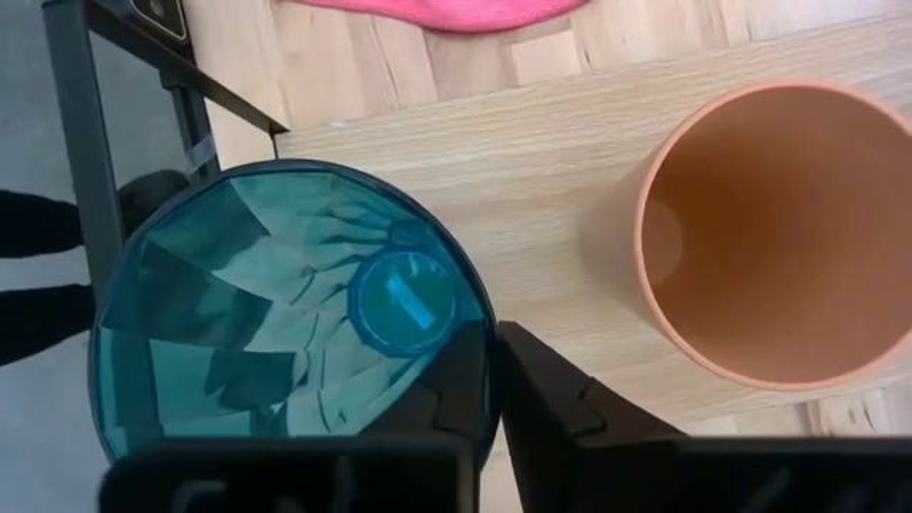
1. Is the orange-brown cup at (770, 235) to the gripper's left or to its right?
right
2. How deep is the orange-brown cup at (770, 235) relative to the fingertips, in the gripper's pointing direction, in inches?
about 3.1 in
